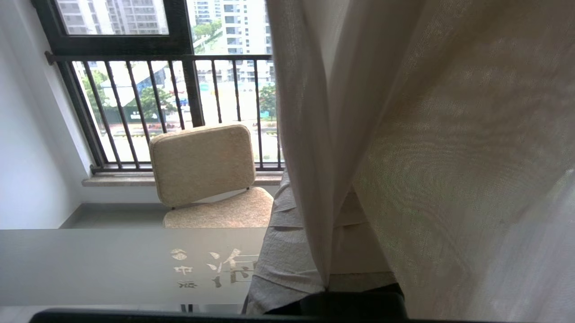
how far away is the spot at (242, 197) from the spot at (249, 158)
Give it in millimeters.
231 millimeters
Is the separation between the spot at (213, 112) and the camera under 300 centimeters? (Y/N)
Y
